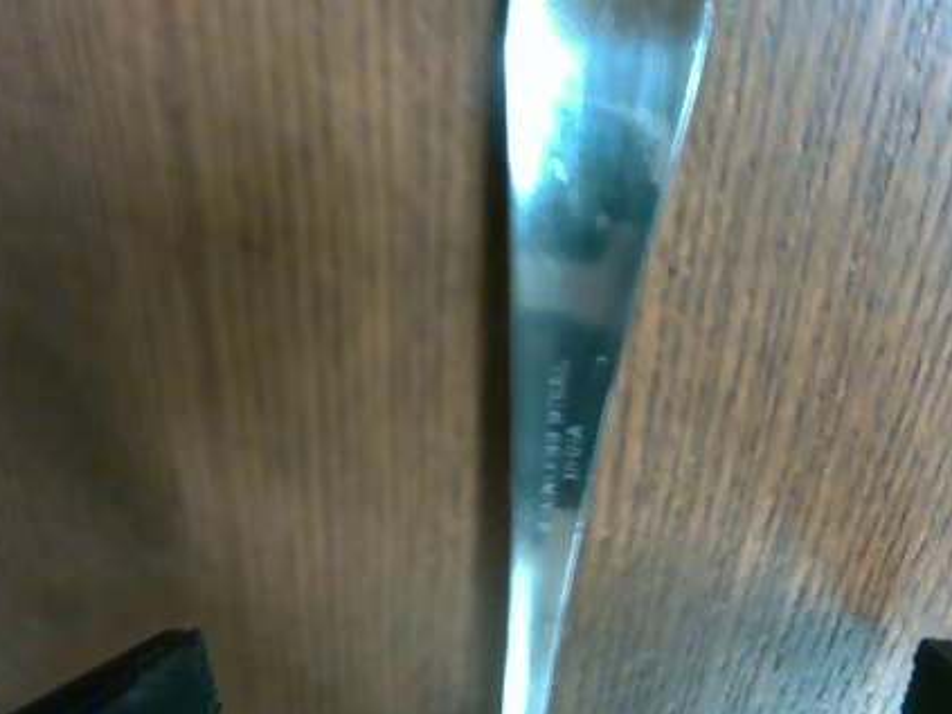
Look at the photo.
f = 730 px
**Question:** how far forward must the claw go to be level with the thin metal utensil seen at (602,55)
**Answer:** 1.1 centimetres

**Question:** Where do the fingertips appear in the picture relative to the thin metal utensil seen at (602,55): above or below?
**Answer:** below

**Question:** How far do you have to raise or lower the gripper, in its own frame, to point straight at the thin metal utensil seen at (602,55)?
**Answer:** up 7.2 centimetres

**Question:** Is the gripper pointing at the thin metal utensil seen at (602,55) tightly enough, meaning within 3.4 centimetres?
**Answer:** no

